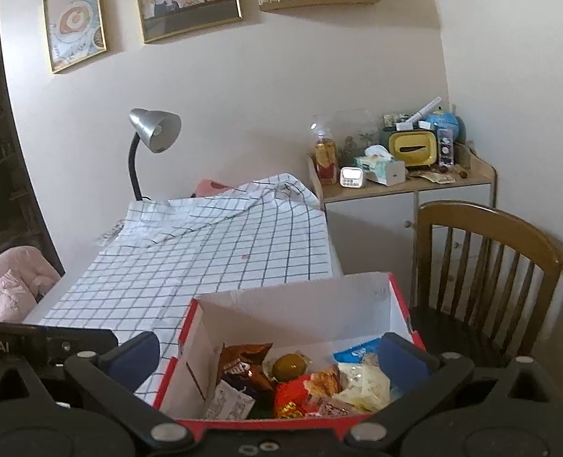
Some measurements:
Could you tell me how far apart the surface at (281, 18) and the surface at (89, 385) really are? (Unit: inches) Answer: 51.3
Estimate how far from the lens the surface at (218, 178) is. (Unit: inches) Answer: 51.4
The surface at (176, 90) to the surface at (107, 197), how far? (Unit: inches) Answer: 21.3
Measure how far the surface at (503, 31) and the surface at (201, 174) are from each other. (Unit: inches) Answer: 47.0
